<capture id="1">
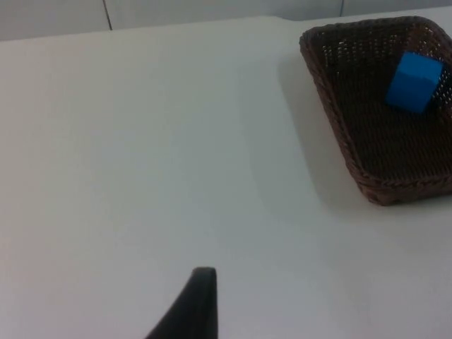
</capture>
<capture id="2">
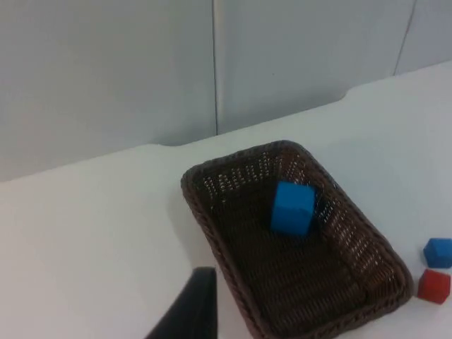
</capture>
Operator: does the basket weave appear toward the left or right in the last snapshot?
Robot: Right.
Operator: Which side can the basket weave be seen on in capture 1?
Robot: Right.
